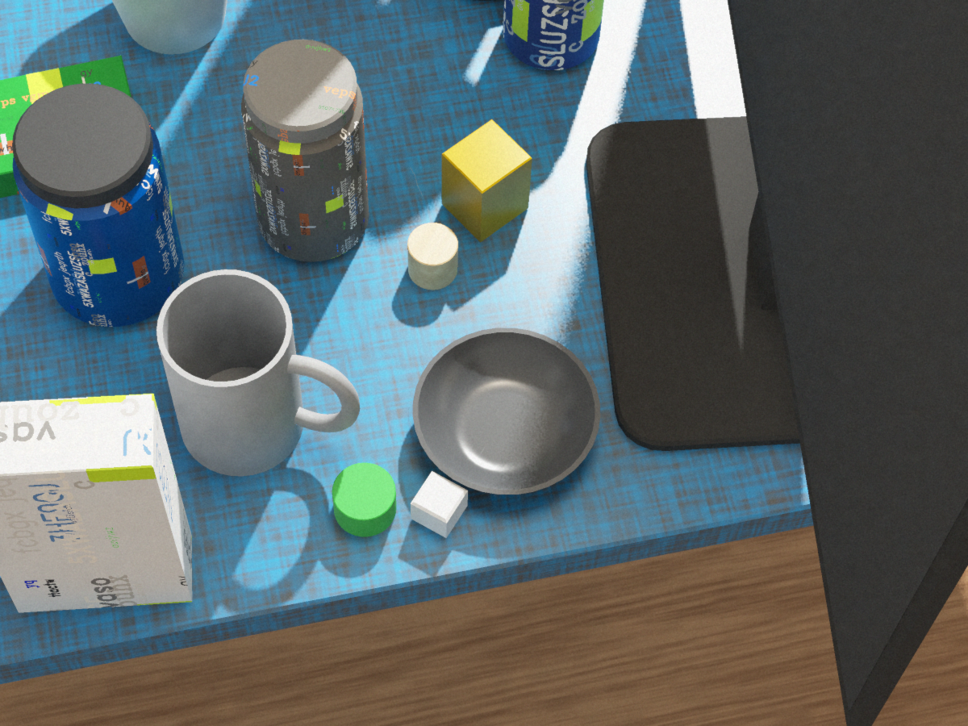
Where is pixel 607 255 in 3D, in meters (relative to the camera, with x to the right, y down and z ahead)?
(0.072, -0.063, 1.166)

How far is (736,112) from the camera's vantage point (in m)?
1.229

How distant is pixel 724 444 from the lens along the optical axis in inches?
43.81

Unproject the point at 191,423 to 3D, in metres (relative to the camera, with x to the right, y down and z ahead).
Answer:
(-0.156, 0.032, 1.063)

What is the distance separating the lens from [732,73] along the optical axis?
1244 mm

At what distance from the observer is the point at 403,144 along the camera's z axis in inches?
47.75

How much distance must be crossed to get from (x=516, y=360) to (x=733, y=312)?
0.130 meters

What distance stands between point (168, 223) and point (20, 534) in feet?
0.694

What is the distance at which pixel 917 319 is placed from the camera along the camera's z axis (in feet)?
2.571

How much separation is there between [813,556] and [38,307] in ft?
2.709

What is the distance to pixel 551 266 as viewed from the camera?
3.850 feet

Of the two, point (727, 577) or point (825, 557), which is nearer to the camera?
point (825, 557)

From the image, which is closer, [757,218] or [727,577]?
[757,218]

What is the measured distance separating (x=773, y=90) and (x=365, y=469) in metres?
0.297

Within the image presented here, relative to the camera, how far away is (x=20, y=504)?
946 millimetres

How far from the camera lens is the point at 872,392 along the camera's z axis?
0.862 m

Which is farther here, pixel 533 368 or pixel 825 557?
pixel 533 368
